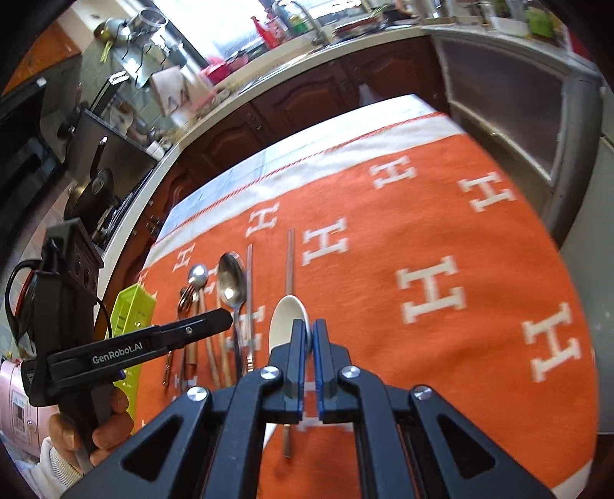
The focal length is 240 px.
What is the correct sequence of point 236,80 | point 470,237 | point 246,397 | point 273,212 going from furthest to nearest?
point 236,80 > point 273,212 > point 470,237 > point 246,397

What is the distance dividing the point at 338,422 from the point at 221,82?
4.911 ft

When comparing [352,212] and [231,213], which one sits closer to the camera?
[352,212]

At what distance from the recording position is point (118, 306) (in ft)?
1.143

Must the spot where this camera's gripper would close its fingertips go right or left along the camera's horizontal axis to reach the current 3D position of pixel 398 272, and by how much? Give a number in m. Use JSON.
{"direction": "right", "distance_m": 0.071}

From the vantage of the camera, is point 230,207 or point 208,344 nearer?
point 208,344

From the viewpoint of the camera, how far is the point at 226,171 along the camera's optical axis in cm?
49.6

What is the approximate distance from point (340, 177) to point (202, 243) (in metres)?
0.237

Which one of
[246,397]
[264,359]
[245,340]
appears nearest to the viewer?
[246,397]

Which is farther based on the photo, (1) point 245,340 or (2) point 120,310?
(2) point 120,310

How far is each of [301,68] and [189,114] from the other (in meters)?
0.687

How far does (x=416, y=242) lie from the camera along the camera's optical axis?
18.1cm

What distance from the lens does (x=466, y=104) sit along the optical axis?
1.731 ft

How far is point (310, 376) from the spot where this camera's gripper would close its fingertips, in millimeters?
60

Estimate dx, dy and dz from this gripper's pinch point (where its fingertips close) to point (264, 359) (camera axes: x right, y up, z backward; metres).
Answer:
(-0.038, -0.046, -0.061)

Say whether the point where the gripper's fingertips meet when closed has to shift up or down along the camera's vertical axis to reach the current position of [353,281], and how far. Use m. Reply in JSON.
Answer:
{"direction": "up", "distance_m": 0.023}

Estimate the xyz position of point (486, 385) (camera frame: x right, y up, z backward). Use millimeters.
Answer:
(112, -76, -101)

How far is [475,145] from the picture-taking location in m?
0.198

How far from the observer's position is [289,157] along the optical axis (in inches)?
14.88

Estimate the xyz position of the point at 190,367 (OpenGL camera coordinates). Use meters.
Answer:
(-0.133, -0.117, -0.226)

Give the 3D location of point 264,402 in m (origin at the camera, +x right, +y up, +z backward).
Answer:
(-0.014, -0.045, -0.067)

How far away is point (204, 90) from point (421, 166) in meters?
1.348

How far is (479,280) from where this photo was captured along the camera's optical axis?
0.138 m

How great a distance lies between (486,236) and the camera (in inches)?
5.90

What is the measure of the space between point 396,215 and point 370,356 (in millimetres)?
127

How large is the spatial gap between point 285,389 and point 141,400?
0.328 meters

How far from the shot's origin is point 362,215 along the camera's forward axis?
224 mm
